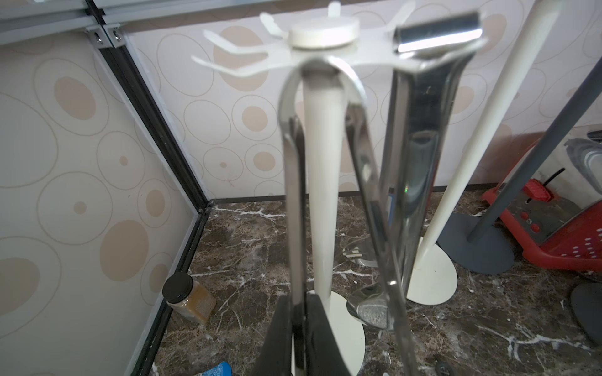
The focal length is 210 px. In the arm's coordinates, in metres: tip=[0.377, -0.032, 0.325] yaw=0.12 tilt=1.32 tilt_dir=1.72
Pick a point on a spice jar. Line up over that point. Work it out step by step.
Spice jar: at (188, 300)
Spot straight below the gripper: (298, 306)
Gap right in the image: about -0.196 m
Gap up in the image: about 0.101 m
Image right, in the arm's axes = (cos(yaw), sin(yaw)) = (cos(0.12), sin(0.12)) = (0.993, 0.120)
Image up, in the arm's axes = (-sin(yaw), cos(yaw)) = (-0.120, 0.993)
Move = gap right * image right + gap up * image up = -0.196 * (0.993, 0.120) + 0.101 * (-0.120, 0.993) = (-0.207, 0.077) m
Target = tip + move = (0.377, -0.032) + (-0.207, 0.077) = (0.170, 0.045) m
Distance to move = sqrt((-0.207)^2 + 0.077^2) = 0.221 m
Lined up before moving (within 0.02 m)? 0.221 >= 0.02, so no
